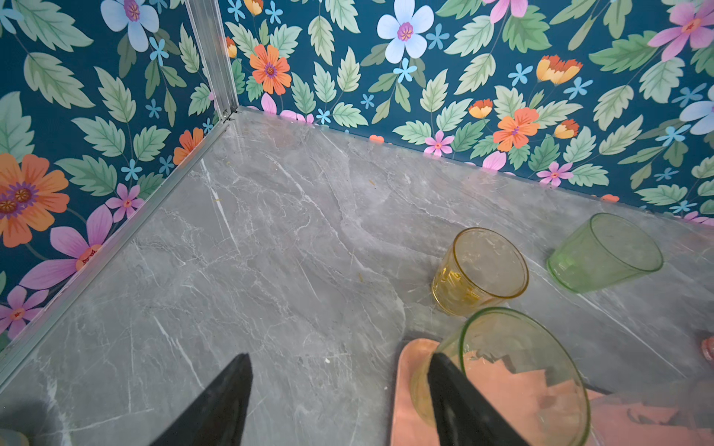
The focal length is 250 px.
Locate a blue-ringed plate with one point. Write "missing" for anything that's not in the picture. missing
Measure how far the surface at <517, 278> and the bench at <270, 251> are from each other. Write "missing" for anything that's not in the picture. They're about 309 millimetres apart.
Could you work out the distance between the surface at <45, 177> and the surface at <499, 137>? 711 millimetres or so.
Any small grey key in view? Nope.
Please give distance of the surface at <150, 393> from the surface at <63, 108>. I get 332 millimetres.
